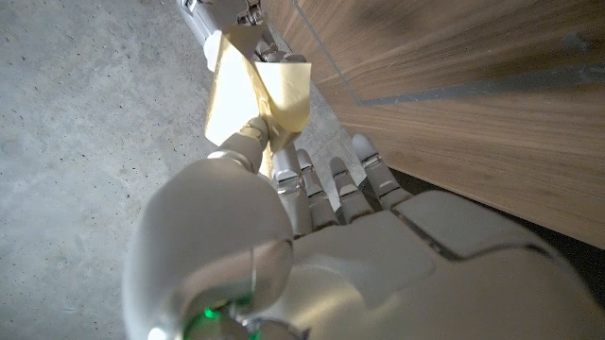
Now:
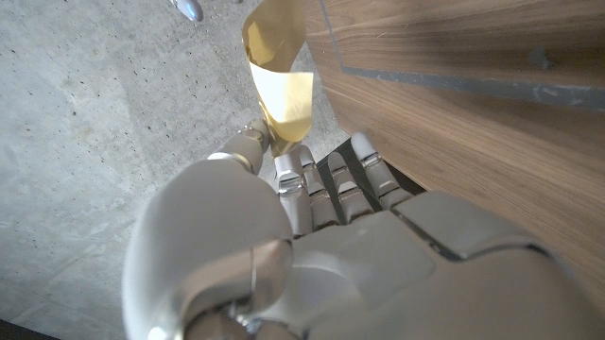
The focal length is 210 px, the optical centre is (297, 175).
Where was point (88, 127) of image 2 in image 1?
[139, 206]
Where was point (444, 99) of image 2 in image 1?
[475, 105]
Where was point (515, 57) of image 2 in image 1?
[545, 47]
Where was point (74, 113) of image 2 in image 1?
[128, 196]
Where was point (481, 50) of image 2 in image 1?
[503, 51]
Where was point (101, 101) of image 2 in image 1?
[149, 181]
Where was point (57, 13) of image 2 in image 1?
[115, 118]
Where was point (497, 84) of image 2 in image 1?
[533, 77]
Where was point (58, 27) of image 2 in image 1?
[115, 129]
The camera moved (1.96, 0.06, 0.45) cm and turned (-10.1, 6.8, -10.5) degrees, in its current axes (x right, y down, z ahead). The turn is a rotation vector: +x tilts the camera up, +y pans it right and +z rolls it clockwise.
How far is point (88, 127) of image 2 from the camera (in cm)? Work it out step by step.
Match in image 1: (139, 206)
Lens distortion: small
Without the rotation = (139, 206) rotated by (10.1, -6.8, 10.5) degrees = (96, 135)
Shift in x = 96 - 88 = 8 px, too small to triangulate
Depth by eye ≈ 66.1 cm
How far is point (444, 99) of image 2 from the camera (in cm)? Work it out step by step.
Match in image 1: (475, 105)
Lens distortion: small, but non-square pixels can throw off triangulation
Depth by eye ≈ 30.7 cm
